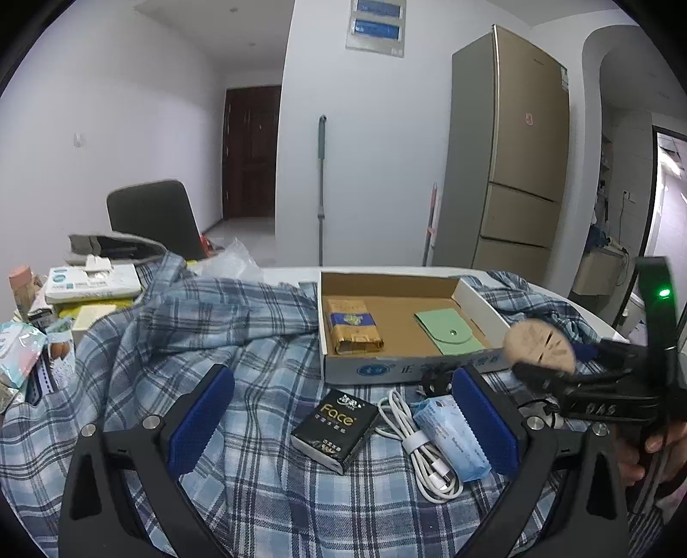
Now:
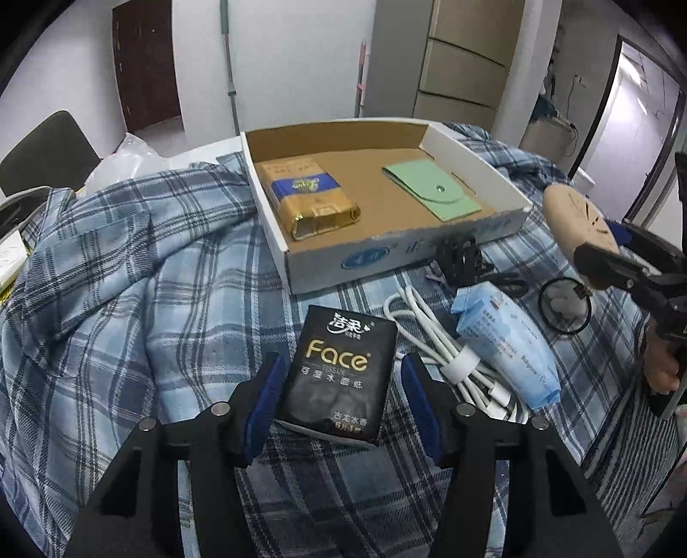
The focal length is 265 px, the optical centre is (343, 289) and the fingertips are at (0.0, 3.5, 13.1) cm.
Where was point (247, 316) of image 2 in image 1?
[294, 387]
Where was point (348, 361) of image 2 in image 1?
[342, 418]
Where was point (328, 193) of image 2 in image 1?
[365, 328]
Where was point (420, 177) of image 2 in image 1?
[440, 323]
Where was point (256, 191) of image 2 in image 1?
[319, 316]
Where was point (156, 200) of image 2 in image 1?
[254, 301]
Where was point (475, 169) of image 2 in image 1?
[486, 317]
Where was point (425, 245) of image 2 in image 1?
[416, 369]
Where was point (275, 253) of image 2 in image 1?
[321, 357]
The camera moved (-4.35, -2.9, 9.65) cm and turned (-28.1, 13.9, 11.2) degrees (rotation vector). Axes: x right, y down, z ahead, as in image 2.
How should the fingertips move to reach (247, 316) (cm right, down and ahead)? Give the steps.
Same point in image 1: (294, 387)
Lens distortion: too large to triangulate
Depth by eye ≈ 15.0 cm
Right of the camera ≈ -5.7 cm
Down from the camera ≈ 1.6 cm
Offset = (right, down, depth) - fingertips = (-5.7, 1.6, 15.0) - (0.0, 3.5, 13.1) = (-5.7, -1.9, 1.9) cm
Would the fingertips close on that exact spot? no
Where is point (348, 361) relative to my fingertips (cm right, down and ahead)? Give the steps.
Same point in image 1: (342, 418)
Lens distortion: too large to triangulate
Depth by eye ≈ 12.0 cm
Right of the camera = (x - centre x) * depth / focal length = (348 - 343) * 12.0 / 265 = 0.2 cm
Down from the camera = (y - centre y) * depth / focal length = (361 - 289) * 12.0 / 265 = 3.3 cm
Offset = (right, down, depth) - fingertips = (0.2, 3.3, 12.0) - (0.0, 3.5, 13.1) = (0.2, -0.2, -1.1) cm
Would the fingertips close on that exact spot? yes
